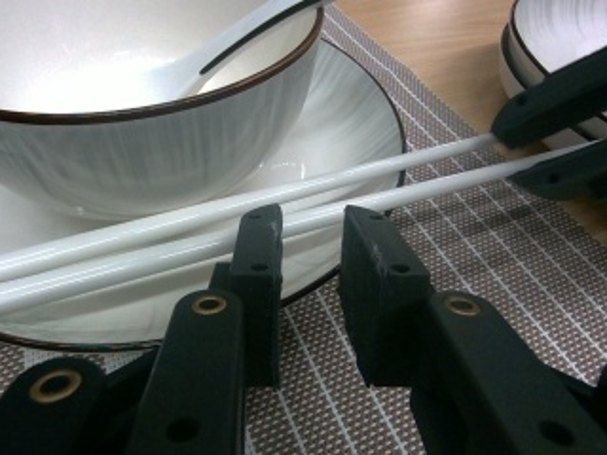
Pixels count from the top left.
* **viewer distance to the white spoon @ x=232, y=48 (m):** 0.121
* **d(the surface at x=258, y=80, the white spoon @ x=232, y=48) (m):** 0.037
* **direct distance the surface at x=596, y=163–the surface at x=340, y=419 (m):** 0.101
